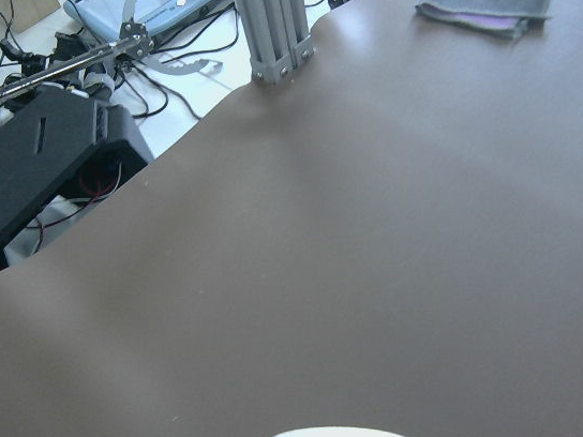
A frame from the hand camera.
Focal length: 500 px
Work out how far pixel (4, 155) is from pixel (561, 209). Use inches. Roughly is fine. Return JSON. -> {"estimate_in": 22}
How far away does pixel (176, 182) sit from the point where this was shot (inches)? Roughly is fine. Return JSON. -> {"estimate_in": 20}
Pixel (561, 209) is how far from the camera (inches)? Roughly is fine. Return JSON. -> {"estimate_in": 16}
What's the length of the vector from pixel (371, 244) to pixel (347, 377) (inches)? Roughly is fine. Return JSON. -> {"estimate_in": 5}
